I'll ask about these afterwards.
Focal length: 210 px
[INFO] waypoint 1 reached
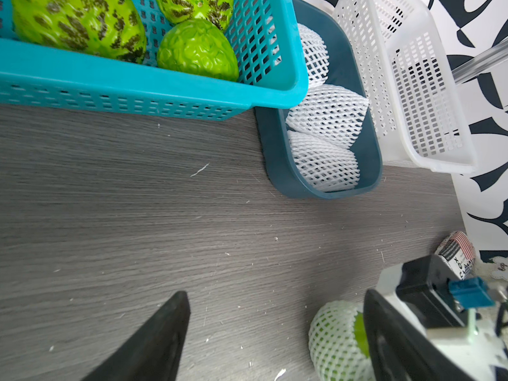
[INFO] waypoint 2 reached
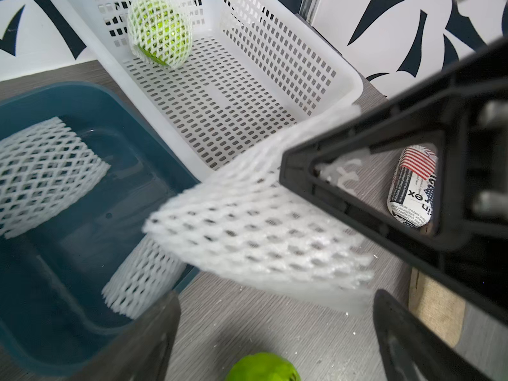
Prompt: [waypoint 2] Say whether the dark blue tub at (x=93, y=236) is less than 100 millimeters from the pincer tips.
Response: Nope

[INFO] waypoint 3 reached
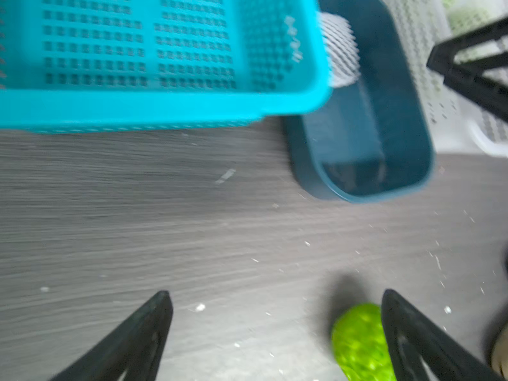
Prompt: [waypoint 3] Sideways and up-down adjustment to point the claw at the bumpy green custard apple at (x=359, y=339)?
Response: Right: 77 millimeters; down: 113 millimeters

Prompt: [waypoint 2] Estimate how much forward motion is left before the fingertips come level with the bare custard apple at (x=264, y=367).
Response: 32 millimeters

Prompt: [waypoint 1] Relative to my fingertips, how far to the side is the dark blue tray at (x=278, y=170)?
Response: Right: 8 millimeters

